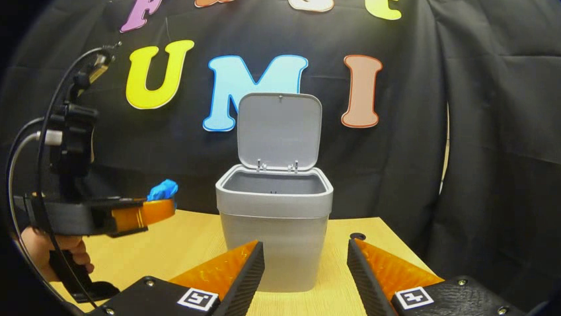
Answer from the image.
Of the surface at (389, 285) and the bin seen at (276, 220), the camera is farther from the bin seen at (276, 220).
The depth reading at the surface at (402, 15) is 56 cm.
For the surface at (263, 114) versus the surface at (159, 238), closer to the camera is the surface at (263, 114).
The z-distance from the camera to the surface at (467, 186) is 50 cm.
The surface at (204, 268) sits 10 cm from the camera.
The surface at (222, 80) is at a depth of 62 cm.
